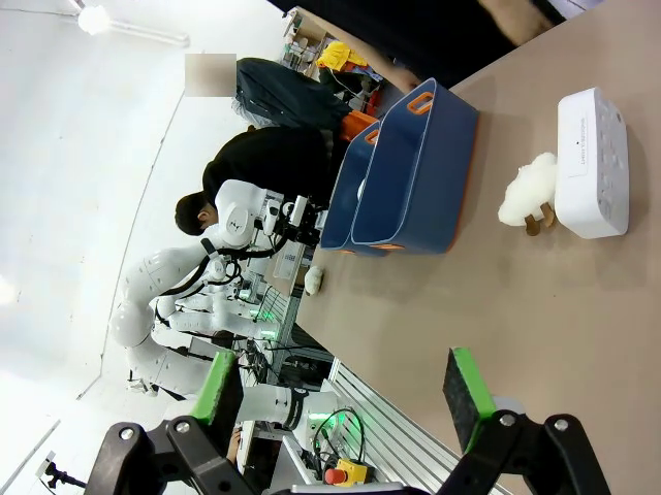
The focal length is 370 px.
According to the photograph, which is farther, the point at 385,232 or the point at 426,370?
the point at 385,232

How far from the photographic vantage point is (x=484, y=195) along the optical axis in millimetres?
493

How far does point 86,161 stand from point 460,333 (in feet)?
17.165

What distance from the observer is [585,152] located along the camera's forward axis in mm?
256

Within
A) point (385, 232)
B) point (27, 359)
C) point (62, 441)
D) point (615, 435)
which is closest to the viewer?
point (615, 435)

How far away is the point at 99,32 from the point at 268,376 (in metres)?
5.022

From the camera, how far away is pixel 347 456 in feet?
3.008

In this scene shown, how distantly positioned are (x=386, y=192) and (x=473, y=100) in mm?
238

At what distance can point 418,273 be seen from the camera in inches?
23.86

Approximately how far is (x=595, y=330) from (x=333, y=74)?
3.562 m

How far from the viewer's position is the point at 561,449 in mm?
74

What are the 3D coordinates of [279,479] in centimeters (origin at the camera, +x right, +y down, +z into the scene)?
(-19.6, 84.9, 123.0)

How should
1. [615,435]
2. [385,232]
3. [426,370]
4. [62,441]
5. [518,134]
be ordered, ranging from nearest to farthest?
[615,435] → [518,134] → [426,370] → [385,232] → [62,441]

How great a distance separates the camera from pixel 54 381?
3831 mm

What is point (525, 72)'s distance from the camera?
1.491 feet

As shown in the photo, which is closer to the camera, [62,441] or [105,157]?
[62,441]

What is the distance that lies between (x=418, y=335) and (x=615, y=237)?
1.105 ft

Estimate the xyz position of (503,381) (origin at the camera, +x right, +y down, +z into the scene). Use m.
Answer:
(0.191, 0.140, 0.368)

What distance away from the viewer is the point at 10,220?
12.240 feet

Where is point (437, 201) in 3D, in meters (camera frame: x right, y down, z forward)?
(0.151, -0.076, 0.516)

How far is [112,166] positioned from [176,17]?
2241 millimetres

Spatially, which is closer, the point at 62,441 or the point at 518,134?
the point at 518,134

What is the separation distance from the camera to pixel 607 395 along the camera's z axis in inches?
9.52
